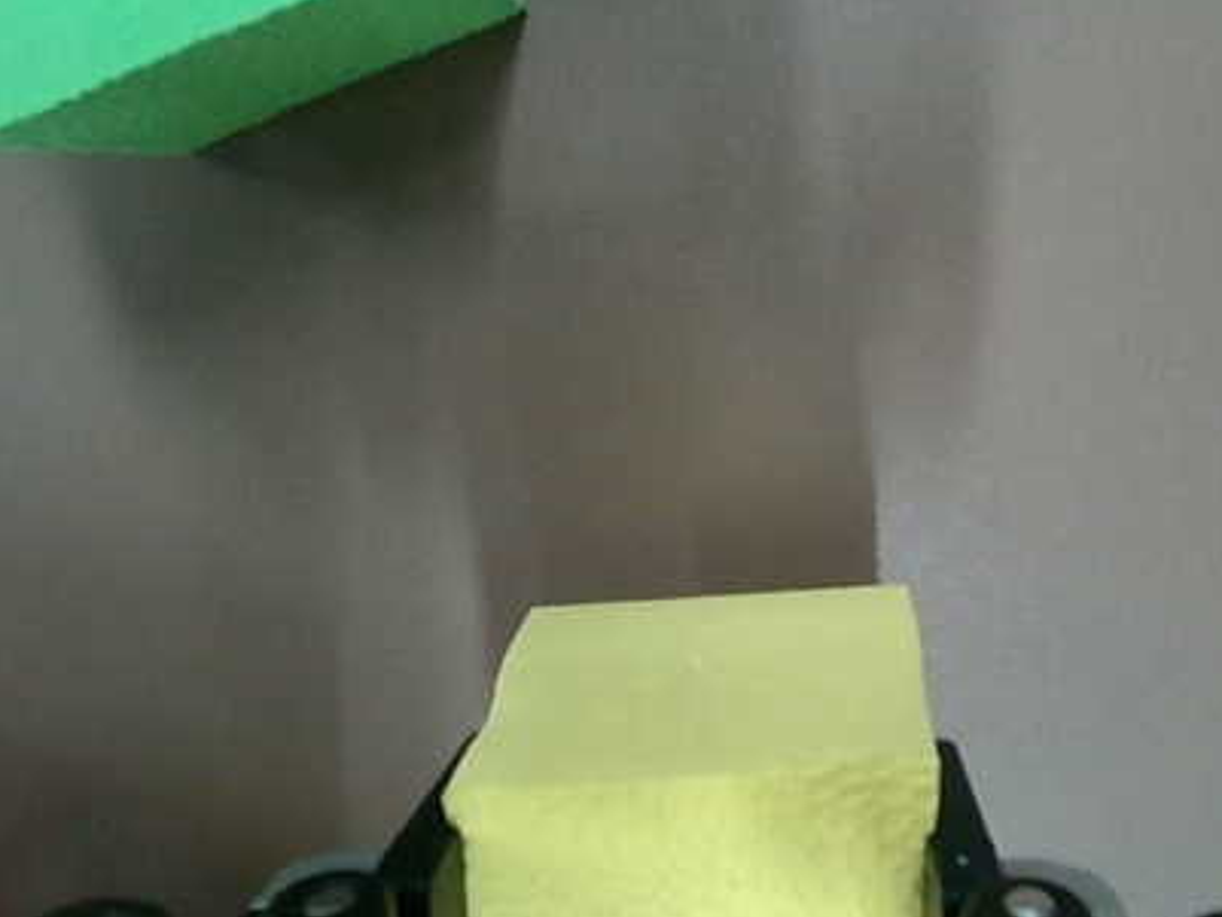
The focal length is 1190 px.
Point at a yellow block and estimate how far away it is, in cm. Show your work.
Location: (696, 784)
Edges: (467, 849), (921, 849)
Apparent span = 921 - 467 = 454 px
Actual span ≈ 4.8 cm
Depth = focal length * actual span / apparent span = 1190 * 4.8 / 454 = 12.6 cm
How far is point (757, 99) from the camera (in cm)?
19.2
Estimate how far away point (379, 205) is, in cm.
19.1
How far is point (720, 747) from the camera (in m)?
0.130
